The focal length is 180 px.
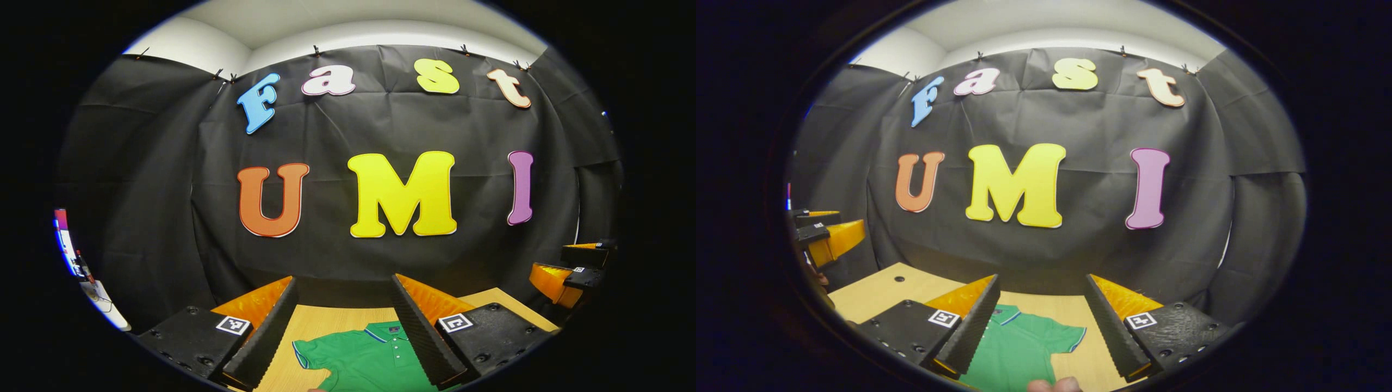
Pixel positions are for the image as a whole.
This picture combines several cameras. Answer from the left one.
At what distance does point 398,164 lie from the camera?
0.449 metres

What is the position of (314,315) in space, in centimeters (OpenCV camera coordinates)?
(-9.7, 39.6, 41.1)

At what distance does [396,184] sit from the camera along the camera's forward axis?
0.449 m

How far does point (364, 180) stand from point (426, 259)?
0.999 ft

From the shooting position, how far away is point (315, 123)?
0.480 metres

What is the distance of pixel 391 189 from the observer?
45.2 cm

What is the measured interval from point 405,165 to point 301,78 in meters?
0.510

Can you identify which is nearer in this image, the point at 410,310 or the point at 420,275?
the point at 410,310

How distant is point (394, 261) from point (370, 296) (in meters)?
0.147

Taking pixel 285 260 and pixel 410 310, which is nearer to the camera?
pixel 410 310

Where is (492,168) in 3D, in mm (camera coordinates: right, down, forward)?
(444, -106, 383)

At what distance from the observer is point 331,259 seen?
18.32 inches

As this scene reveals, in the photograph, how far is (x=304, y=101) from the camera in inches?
18.87

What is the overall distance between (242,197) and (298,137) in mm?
273

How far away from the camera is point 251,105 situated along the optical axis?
477mm

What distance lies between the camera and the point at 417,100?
431 millimetres
